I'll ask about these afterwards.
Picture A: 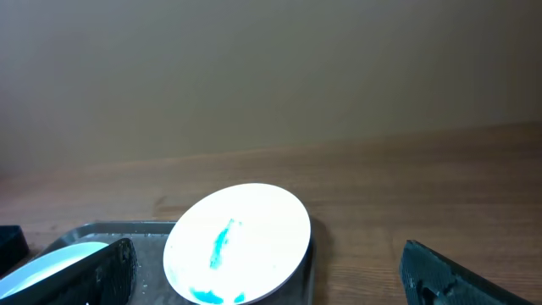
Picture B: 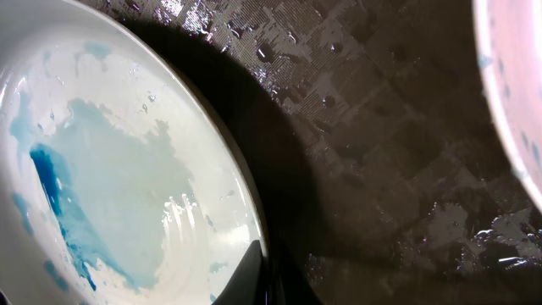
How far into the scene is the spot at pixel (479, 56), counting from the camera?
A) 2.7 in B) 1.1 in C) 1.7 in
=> A
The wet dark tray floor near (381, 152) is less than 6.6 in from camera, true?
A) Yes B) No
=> A
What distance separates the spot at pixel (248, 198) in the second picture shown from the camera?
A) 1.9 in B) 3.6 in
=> B
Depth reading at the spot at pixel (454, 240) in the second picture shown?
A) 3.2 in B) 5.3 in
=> A
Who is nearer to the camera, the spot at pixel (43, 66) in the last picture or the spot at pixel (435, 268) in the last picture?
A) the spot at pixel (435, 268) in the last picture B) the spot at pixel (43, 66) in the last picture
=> A
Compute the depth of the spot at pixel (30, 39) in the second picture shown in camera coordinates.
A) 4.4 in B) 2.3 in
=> A
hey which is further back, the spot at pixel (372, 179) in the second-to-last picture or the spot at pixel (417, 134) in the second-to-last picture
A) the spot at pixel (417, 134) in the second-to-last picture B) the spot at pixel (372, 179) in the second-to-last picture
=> A
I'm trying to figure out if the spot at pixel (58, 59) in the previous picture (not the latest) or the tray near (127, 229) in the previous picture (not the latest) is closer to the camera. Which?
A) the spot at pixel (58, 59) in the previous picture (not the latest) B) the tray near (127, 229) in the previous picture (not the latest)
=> B
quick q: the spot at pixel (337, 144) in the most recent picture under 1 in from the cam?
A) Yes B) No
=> B
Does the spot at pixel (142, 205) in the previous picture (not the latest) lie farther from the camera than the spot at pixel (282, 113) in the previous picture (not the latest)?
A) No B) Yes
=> A
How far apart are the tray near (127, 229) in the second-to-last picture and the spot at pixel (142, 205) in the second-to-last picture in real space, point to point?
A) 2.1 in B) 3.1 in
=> B
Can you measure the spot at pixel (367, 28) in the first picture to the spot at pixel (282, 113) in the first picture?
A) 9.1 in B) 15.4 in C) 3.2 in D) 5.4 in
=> A
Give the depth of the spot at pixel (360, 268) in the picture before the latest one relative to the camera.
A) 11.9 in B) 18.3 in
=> A
